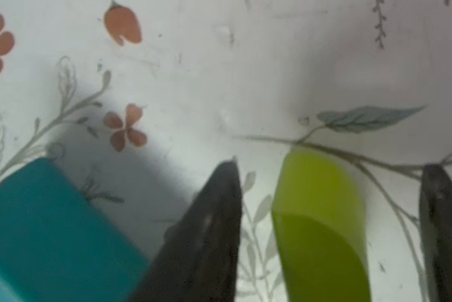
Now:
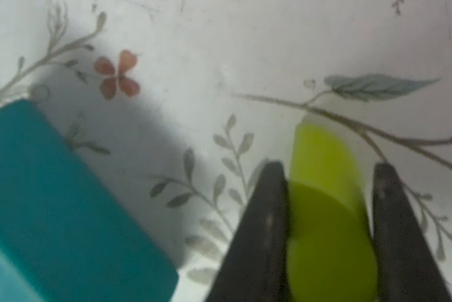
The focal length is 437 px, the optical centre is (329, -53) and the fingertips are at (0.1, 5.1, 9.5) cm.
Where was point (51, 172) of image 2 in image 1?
[70, 224]
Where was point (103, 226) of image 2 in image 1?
[120, 272]
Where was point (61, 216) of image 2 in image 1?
[80, 266]
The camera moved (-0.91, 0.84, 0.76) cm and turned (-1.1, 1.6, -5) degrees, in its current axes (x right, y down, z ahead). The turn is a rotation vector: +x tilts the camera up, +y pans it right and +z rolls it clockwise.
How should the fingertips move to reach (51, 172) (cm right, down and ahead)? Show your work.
Same point in image 1: (70, 224)
Lens distortion: small, but non-square pixels can throw off triangulation
Estimated depth ≈ 10.1 cm
Right of the camera ≈ -6.5 cm
Down from the camera ≈ 4.9 cm
Offset = (right, down, depth) - fingertips = (-6.5, 4.9, 10.1) - (0.1, 5.1, 9.5) = (-6.6, -0.2, 0.6) cm
Would closing now pinch that exact spot? no
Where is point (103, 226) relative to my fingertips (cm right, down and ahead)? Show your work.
Same point in image 1: (120, 272)
Lens distortion: small, but non-square pixels can throw off triangulation
Estimated depth ≈ 10.3 cm
Right of the camera ≈ -5.4 cm
Down from the camera ≈ 6.2 cm
Offset = (right, down, depth) - fingertips = (-5.4, 6.2, 10.3) - (0.1, 5.1, 9.5) = (-5.5, 1.1, 0.8) cm
Would closing now pinch that exact spot? no
